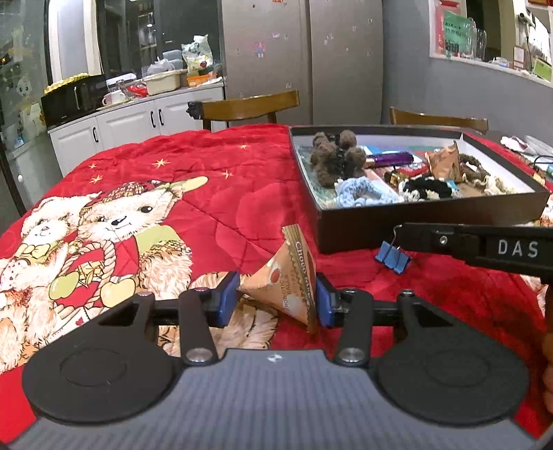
1. Where in the image do you see a red teddy-bear blanket, and how far from the camera (in mm)? (Use "skip" if it's out of view.)
(207,194), 292 millimeters
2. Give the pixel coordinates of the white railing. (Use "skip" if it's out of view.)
skip
3. Work out how far the orange triangular Choco snack packet is from the camera's viewpoint. Report lengths in mm. Answer in a sentence. (Use "skip" if it's out of view.)
Along the camera's viewing axis, the orange triangular Choco snack packet is 134 millimeters out.
4. Point to a blue binder clip. (Use "skip" if it's out of view.)
(394,257)
5. Depth reading at the surface at (265,36)? Report lengths in mm. Answer in a sentence.
From the look of it, the surface at (265,36) is 1091 millimeters from the camera.
